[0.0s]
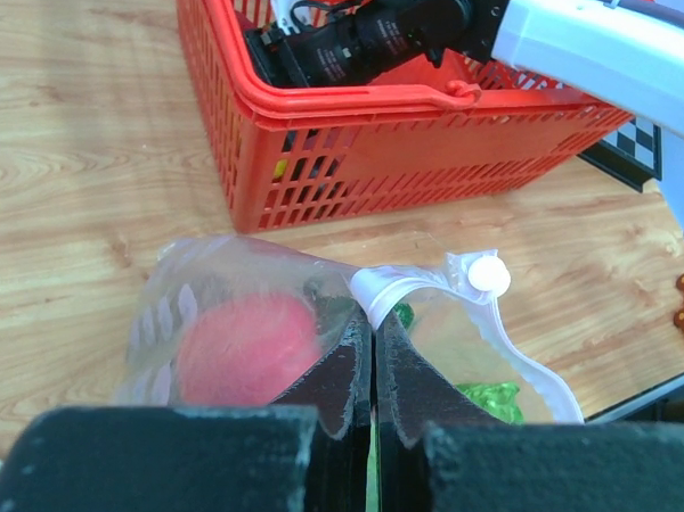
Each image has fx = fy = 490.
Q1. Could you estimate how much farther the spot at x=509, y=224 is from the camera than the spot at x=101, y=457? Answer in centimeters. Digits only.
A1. 58.0

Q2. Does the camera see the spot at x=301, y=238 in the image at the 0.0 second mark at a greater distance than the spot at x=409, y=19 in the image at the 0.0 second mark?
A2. Yep

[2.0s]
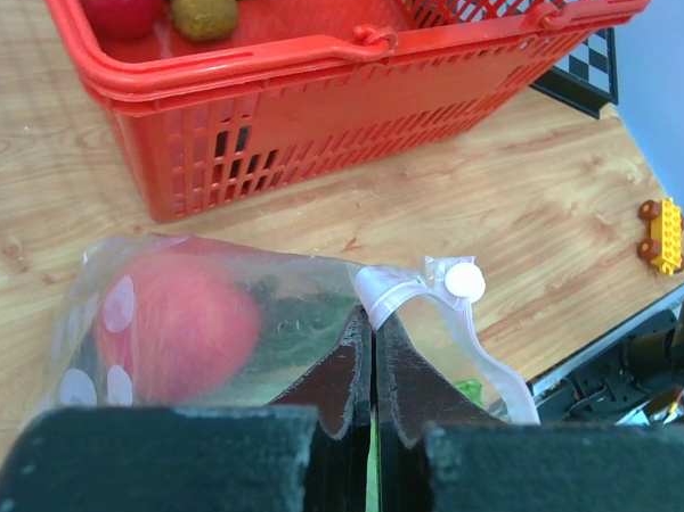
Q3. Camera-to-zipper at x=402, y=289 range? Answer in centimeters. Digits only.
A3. 13.1

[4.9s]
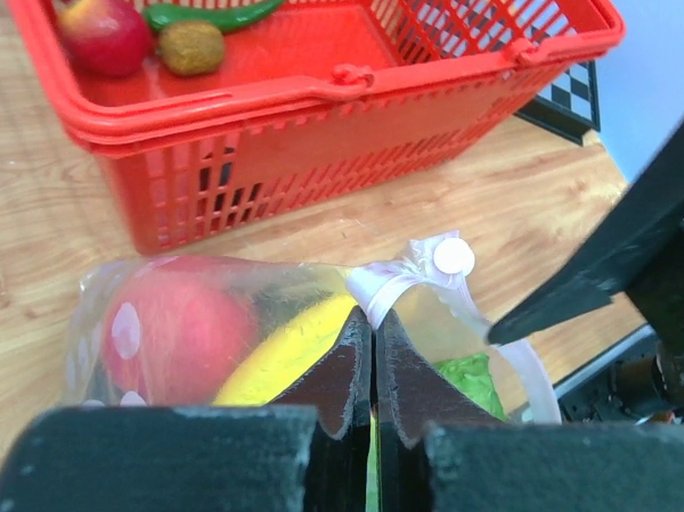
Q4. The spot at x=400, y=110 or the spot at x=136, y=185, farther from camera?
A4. spot at x=400, y=110

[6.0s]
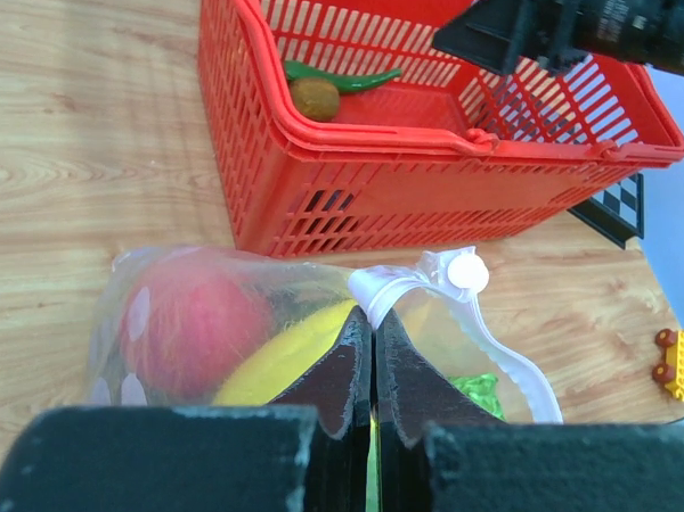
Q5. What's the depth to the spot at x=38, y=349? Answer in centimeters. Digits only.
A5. 39.6

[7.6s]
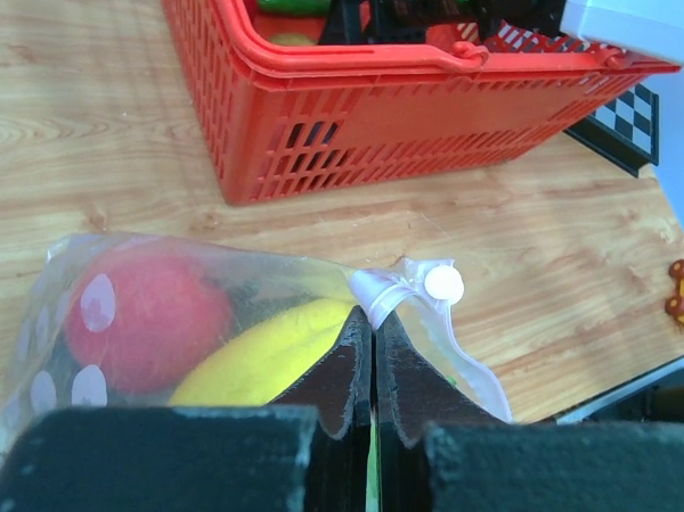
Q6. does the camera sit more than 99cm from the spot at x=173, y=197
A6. Nope

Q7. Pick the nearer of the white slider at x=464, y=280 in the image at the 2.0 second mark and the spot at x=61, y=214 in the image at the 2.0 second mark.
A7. white slider at x=464, y=280 in the image at the 2.0 second mark

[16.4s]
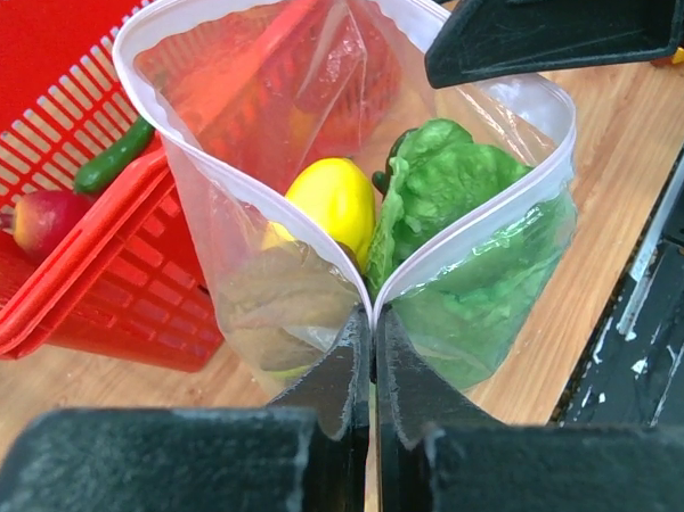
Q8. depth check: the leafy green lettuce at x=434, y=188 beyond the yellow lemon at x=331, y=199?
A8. Nope

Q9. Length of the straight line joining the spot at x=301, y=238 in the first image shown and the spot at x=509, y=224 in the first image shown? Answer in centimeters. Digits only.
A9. 27.3

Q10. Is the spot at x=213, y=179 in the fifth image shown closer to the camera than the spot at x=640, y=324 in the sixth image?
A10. Nope

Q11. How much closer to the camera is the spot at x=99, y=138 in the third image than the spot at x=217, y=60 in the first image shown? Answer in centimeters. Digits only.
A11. 7.4

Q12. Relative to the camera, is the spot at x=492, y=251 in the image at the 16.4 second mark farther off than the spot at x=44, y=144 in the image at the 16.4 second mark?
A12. Nope

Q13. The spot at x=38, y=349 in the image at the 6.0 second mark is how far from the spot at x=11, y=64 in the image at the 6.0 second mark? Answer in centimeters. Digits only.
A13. 28.9

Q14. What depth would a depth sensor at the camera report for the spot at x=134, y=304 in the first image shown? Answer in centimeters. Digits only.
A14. 43.9

